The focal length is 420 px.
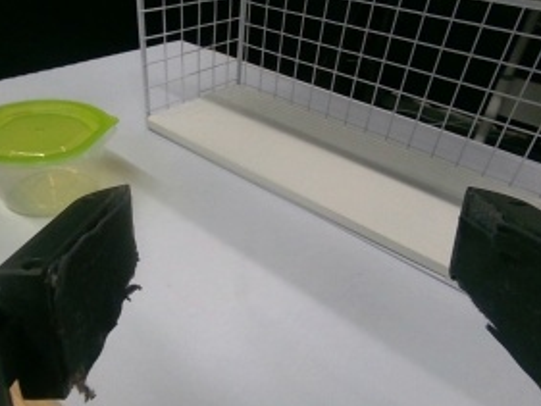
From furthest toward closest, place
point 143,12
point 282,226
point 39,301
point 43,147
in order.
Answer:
point 143,12 > point 282,226 > point 43,147 > point 39,301

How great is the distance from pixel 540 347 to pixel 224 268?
0.244m

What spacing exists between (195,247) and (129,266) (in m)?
0.223

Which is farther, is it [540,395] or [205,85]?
[205,85]

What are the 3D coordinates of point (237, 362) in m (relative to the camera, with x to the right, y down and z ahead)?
(-0.019, 0.092, 0.244)

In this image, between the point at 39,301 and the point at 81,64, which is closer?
the point at 39,301

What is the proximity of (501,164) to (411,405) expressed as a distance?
322 mm

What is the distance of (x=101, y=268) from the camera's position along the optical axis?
7.9 cm

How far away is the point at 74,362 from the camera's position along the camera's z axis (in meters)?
0.070

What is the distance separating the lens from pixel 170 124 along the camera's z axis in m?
0.441

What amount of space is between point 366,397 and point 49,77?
1.765 ft

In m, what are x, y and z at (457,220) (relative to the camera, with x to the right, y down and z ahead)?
(0.155, 0.014, 0.356)

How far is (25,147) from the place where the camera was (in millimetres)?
290

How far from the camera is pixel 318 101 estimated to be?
0.558 metres

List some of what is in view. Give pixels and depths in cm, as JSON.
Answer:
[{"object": "tub", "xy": [39, 149], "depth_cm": 29.0}]

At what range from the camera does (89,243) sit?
0.074 meters

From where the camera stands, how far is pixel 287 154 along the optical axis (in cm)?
41.5

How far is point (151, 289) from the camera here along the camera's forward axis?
27.9 centimetres
